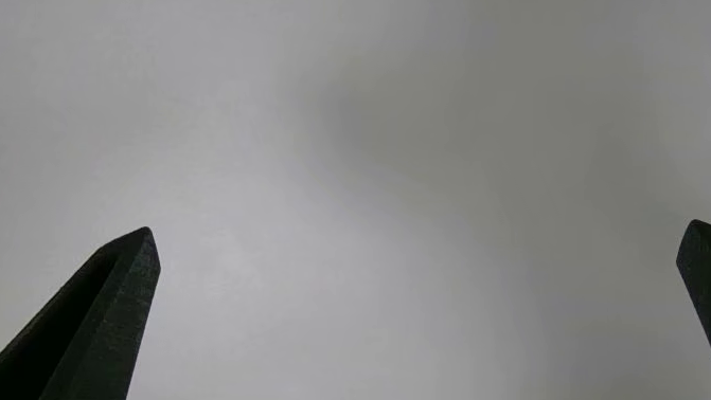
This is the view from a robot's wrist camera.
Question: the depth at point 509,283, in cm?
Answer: I'd say 28.2 cm.

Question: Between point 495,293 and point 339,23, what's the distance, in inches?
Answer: Straight line: 4.8 in.

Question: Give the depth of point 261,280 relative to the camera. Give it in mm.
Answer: The depth is 279 mm.

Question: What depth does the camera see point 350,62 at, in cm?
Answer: Depth: 27.2 cm.

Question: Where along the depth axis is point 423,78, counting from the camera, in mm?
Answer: That's 273 mm.

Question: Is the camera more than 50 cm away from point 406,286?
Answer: nope

